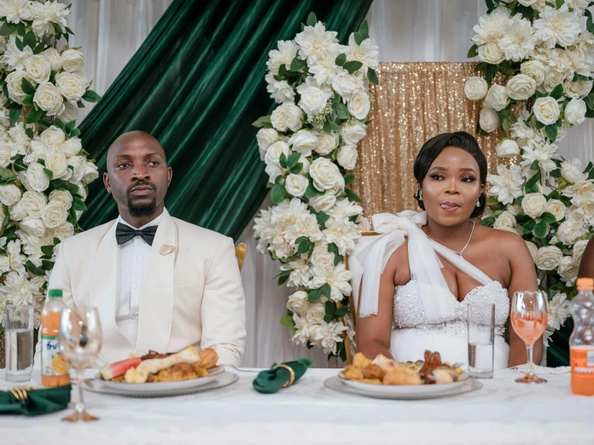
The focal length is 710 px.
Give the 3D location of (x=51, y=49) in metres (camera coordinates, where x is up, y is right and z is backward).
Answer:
(0.87, -1.22, -3.57)

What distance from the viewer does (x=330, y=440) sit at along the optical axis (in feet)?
4.84

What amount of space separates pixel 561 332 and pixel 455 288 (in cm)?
94

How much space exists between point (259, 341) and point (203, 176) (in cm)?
98

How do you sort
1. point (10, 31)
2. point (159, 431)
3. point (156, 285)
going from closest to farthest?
point (159, 431), point (156, 285), point (10, 31)

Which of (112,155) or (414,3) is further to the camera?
(414,3)

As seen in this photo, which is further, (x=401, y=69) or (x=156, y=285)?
(x=401, y=69)

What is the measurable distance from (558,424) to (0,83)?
122 inches

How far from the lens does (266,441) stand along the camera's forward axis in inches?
58.6

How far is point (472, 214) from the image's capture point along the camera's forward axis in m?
3.42

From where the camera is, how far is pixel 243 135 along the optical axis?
3.89 metres

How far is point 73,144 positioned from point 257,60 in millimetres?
1068

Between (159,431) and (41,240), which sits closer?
(159,431)

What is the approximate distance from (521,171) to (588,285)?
79.1 inches

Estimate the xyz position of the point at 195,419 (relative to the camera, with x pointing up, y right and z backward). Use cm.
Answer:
(-43, -22, -154)

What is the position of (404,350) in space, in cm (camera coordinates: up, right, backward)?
(-57, 47, -313)

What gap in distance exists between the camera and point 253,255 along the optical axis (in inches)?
158

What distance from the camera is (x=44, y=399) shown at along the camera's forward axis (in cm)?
160

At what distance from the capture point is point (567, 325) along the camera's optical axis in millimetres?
3770

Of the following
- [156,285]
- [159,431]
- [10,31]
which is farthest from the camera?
[10,31]

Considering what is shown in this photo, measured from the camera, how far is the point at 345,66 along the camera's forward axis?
3509 millimetres

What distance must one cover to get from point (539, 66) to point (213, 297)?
202cm

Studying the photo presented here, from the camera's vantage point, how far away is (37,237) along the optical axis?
3.54 m
